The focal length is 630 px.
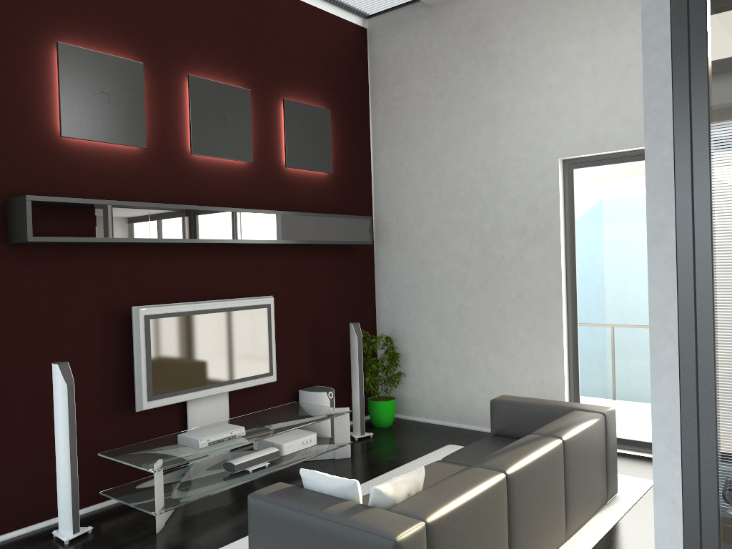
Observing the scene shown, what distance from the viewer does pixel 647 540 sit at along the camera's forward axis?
3925 mm

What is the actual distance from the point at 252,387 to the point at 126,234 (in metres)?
2.00

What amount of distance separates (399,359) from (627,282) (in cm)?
264

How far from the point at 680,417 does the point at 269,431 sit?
14.3ft

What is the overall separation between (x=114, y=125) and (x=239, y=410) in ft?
8.84

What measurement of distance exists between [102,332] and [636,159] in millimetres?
4708

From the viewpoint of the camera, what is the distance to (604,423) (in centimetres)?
444

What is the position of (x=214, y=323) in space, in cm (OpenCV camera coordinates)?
(-129, 42, 538)

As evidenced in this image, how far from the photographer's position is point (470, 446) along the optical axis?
4699mm

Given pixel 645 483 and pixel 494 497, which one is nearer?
pixel 494 497

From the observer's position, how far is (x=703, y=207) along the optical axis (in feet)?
3.71

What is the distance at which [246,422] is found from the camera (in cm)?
551

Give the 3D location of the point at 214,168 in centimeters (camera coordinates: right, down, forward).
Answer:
(-135, -94, 564)

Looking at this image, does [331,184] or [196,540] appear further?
[331,184]

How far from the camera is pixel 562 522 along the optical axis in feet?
12.6

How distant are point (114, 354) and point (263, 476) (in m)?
1.60

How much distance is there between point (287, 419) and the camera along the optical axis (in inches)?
218

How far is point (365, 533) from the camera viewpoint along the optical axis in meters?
2.63

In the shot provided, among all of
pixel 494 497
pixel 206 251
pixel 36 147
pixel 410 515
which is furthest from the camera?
pixel 206 251

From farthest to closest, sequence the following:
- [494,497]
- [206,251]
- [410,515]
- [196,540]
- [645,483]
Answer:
[206,251]
[645,483]
[196,540]
[494,497]
[410,515]

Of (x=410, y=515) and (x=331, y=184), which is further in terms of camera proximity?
(x=331, y=184)

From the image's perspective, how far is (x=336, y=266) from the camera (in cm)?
689

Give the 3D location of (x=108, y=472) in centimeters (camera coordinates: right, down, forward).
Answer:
(-196, 151, 483)
